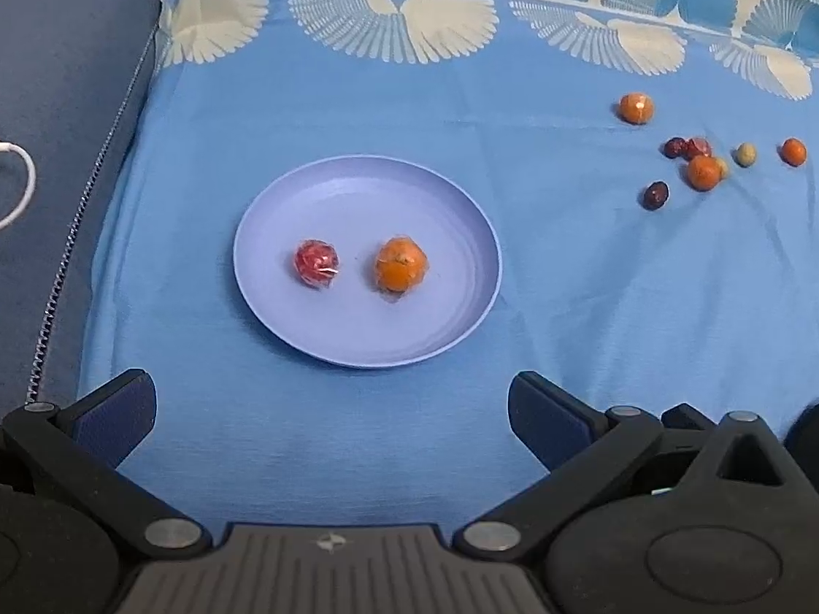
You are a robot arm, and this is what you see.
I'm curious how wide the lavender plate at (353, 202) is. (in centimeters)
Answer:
About 20.2 cm.
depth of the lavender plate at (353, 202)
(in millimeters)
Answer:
About 455 mm.
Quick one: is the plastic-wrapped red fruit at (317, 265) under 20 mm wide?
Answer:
No.
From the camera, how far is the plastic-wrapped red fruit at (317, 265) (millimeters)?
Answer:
About 393 mm.
